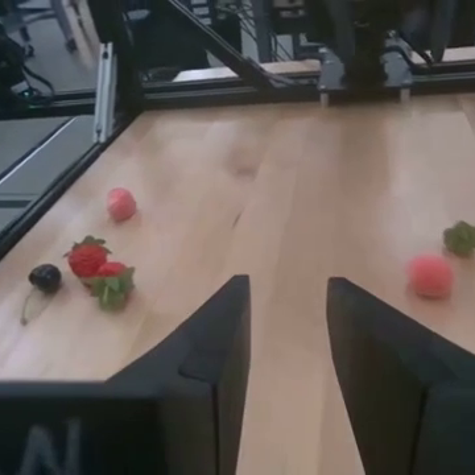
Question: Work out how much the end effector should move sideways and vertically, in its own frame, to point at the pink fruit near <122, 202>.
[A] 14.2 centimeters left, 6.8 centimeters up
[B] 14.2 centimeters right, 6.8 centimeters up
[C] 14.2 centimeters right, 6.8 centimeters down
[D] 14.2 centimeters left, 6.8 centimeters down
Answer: [D]

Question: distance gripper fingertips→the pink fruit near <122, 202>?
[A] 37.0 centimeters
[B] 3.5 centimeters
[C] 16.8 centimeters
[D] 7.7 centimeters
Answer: [A]

